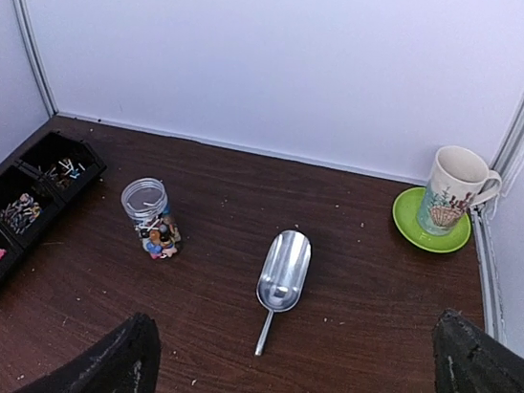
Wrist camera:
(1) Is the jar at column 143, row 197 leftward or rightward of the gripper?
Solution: left
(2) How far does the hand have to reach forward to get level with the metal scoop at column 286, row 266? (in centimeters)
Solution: 26.9
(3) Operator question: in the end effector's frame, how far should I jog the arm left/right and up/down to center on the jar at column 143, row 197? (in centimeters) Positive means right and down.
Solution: -21.2, 13.4
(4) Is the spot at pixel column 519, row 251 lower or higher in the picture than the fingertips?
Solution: Higher.
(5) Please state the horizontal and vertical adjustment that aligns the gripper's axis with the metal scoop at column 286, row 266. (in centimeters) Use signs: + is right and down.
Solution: -0.7, 21.2
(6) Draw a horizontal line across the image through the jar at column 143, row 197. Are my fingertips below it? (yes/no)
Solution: Yes.
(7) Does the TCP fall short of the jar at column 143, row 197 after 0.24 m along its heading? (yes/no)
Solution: Yes.
